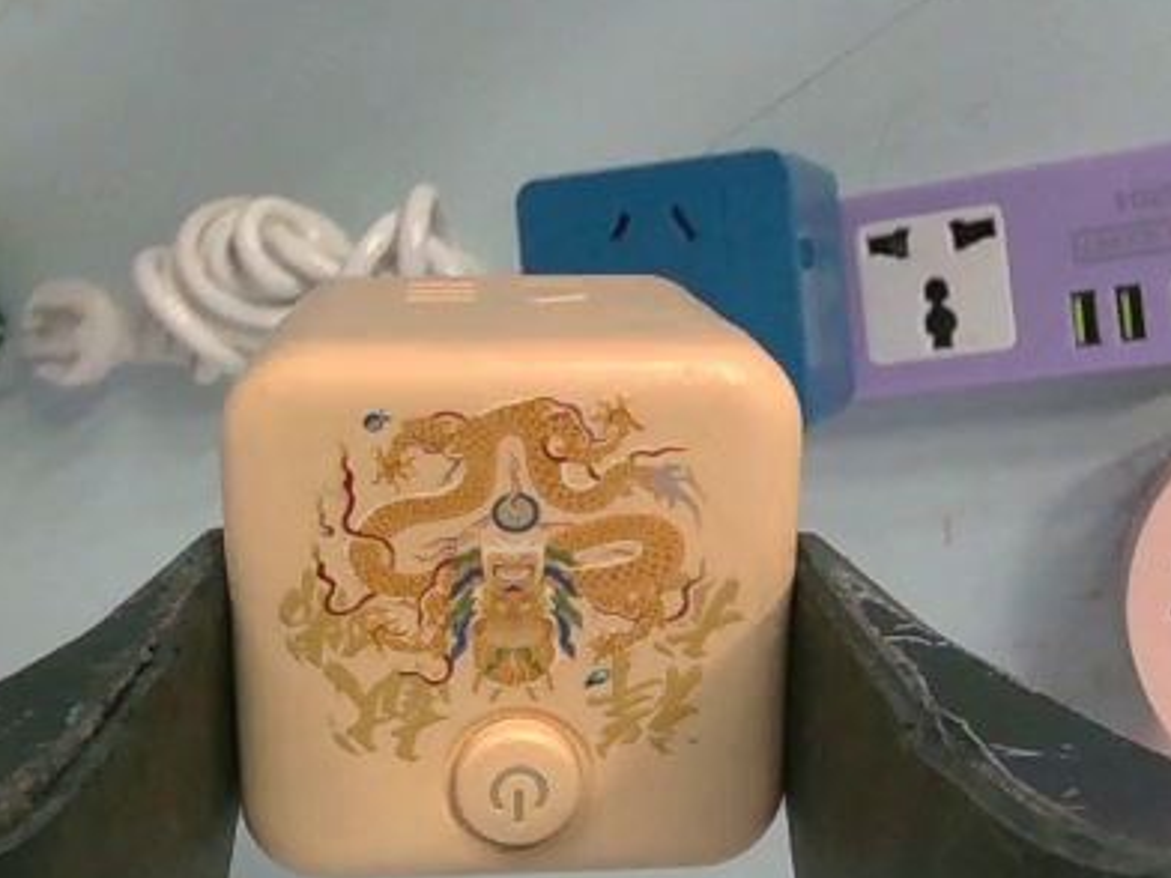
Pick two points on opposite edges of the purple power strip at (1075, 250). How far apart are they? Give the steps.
Physical size: about 4.8 cm
Edges: (1065, 161), (1089, 372)
Size in pixels = sqrt((1089 - 1065)^2 + (372 - 161)^2) = 212 px
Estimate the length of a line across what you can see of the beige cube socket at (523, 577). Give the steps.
Physical size: about 5.4 cm
Edges: (231, 577), (790, 577)
Size in pixels = 790 - 231 = 559 px
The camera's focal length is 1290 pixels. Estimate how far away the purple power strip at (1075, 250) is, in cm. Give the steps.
Depth = focal length * physical size / size in pixels = 1290 * 4.8 / 212 = 29.2 cm
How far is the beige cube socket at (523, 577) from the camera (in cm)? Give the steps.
Depth = focal length * physical size / size in pixels = 1290 * 5.4 / 559 = 12.5 cm
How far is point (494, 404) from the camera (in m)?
0.120
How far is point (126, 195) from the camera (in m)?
0.430
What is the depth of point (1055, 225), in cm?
29.1
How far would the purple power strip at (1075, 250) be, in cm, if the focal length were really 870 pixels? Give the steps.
Depth = focal length * physical size / size in pixels = 870 * 4.8 / 212 = 19.7 cm
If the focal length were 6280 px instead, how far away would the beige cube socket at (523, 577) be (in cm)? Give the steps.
Depth = focal length * physical size / size in pixels = 6280 * 5.4 / 559 = 60.7 cm
